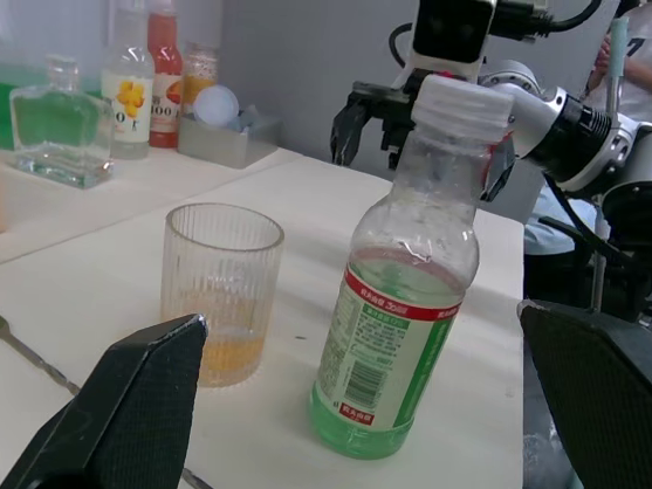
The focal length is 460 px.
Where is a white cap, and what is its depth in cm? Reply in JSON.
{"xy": [459, 108], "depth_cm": 18.7}
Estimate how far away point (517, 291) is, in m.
0.490
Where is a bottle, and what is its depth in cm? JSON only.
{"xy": [412, 262], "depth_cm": 20.6}
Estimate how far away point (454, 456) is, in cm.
26.7
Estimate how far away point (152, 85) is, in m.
0.604
